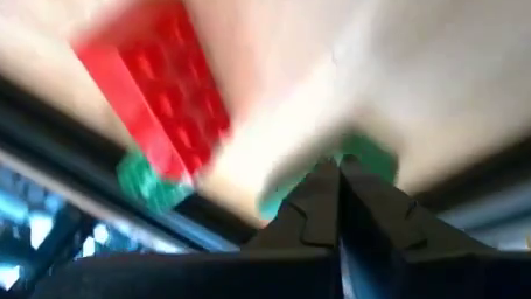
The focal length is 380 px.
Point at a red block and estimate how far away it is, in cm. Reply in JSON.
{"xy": [141, 56], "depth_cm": 10.9}
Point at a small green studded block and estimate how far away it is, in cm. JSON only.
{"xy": [145, 186], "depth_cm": 18.8}
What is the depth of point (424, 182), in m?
0.147
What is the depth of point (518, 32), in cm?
9.1
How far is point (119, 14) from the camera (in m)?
0.117
